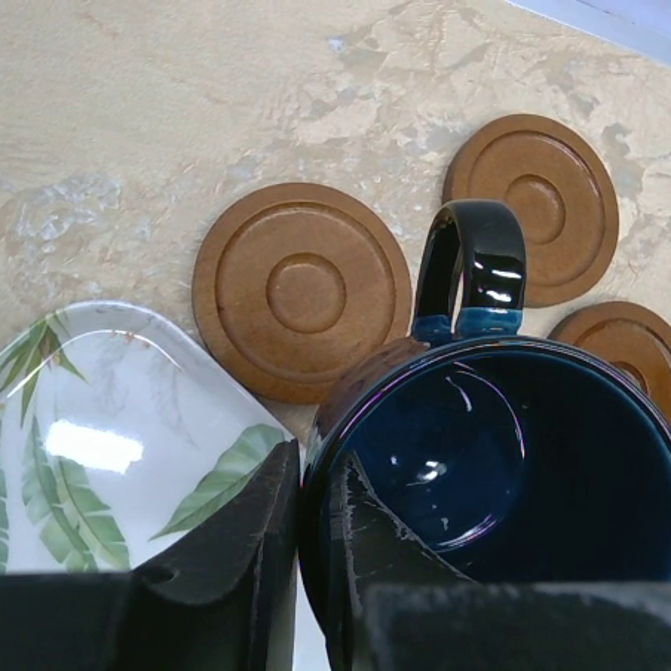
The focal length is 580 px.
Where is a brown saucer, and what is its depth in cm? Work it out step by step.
Pixel: (524, 162)
Edge pixels: (483, 129), (599, 278)
Span in the image = sqrt((599 - 483)^2 + (278 - 129)^2) = 189 px
Real span: about 10.7 cm
Distance from the camera = focal length * real span / span in the image = 580 * 10.7 / 189 = 32.8 cm
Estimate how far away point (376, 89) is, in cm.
31.3
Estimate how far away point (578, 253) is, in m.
0.331
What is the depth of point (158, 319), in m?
0.260
